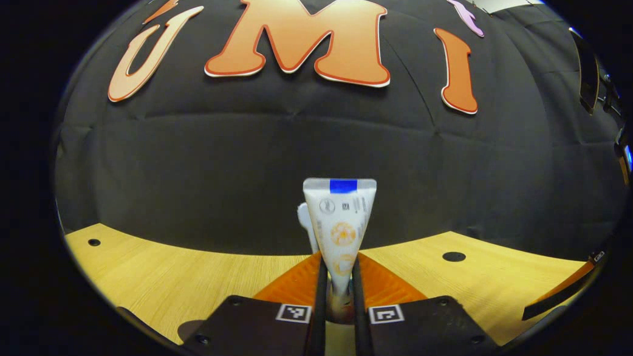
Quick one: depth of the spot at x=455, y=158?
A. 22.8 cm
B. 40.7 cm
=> B
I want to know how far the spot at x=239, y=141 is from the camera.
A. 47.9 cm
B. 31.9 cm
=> B
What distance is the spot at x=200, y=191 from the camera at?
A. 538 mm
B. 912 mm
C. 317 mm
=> C
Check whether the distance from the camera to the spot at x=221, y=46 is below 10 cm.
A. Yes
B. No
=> B
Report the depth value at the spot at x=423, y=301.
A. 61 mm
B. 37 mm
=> A
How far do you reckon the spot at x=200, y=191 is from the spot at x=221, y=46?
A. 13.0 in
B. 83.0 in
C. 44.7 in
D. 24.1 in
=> A
